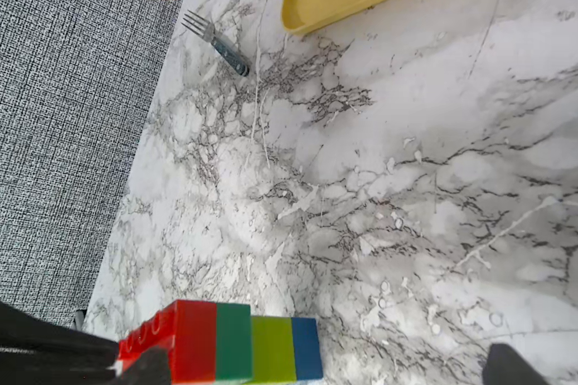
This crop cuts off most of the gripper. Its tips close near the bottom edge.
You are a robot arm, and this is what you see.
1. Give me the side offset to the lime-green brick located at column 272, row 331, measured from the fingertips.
3.0 cm to the left
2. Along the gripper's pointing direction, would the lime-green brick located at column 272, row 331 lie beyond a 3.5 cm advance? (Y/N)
Y
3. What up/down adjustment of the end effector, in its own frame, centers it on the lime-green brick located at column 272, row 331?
8.8 cm down
